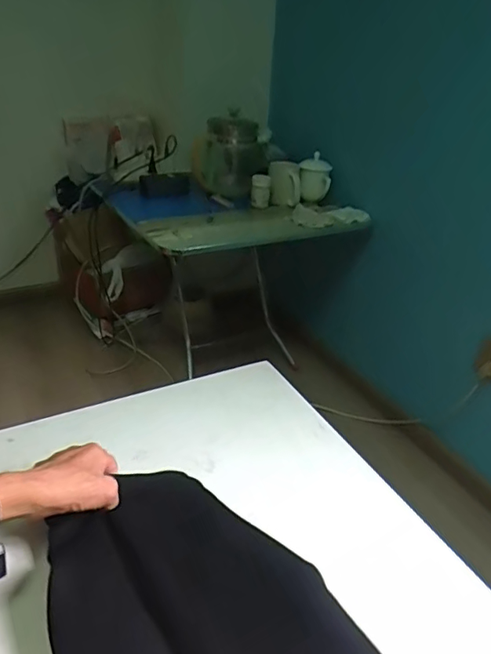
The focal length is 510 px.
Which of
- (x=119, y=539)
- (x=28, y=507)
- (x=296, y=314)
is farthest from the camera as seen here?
(x=296, y=314)

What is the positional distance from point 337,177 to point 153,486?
3.479 feet

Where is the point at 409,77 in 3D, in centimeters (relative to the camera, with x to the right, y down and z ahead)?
(39.6, -60.5, 122.7)

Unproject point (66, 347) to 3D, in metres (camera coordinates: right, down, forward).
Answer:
(-0.568, 0.066, 1.606)

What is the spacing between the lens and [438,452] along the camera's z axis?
134.2 centimetres

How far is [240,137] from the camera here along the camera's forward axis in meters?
1.379

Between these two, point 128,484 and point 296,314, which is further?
point 296,314

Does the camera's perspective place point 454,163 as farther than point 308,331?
No

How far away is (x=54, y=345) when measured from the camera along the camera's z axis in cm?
160.9

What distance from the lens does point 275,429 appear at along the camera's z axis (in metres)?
0.708

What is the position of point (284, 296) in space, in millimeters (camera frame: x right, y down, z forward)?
(112, -90, 1468)

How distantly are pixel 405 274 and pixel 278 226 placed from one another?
0.397 m

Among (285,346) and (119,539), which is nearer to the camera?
(119,539)

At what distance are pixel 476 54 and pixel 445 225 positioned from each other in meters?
0.384

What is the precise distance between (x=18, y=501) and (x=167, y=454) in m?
0.214

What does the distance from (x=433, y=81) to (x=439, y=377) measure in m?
0.773

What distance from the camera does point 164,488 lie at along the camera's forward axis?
56.7 centimetres

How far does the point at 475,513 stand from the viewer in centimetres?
134.6

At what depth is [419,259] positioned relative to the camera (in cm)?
134.8

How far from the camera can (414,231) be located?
4.312ft

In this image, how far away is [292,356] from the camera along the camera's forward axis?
1587mm

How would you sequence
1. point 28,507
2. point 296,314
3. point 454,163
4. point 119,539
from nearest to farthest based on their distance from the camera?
point 28,507 → point 119,539 → point 454,163 → point 296,314

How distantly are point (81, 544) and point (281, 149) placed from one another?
1.250 meters
